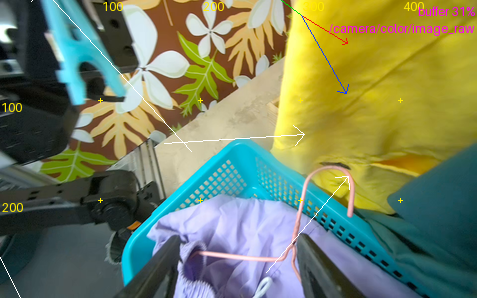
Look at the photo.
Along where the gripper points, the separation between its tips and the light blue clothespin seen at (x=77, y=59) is 2.4 cm.
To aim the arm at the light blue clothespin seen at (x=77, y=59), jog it 7.6 cm left and 8.8 cm up.
